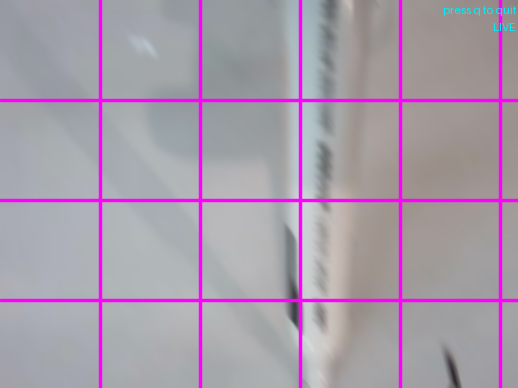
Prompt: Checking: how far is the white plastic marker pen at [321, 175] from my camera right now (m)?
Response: 0.104

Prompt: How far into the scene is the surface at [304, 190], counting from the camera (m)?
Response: 0.108

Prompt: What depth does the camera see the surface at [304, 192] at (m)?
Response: 0.108

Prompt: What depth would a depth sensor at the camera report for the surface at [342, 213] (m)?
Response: 0.107

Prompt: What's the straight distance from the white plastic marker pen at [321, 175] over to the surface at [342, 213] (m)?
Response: 0.009

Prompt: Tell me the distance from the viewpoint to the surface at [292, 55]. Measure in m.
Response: 0.097

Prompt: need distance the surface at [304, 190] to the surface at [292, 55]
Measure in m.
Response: 0.027

